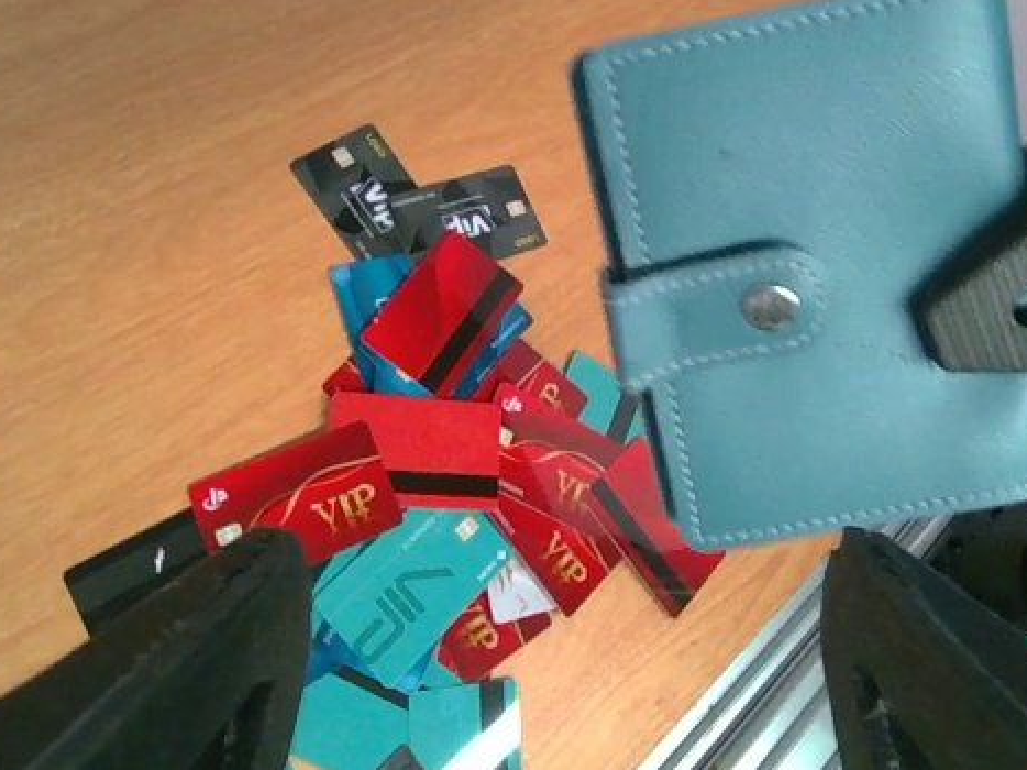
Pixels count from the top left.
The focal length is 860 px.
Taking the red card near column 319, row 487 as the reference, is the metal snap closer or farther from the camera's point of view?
closer
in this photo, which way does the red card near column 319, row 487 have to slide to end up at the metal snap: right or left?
right
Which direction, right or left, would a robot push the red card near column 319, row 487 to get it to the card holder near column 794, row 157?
right
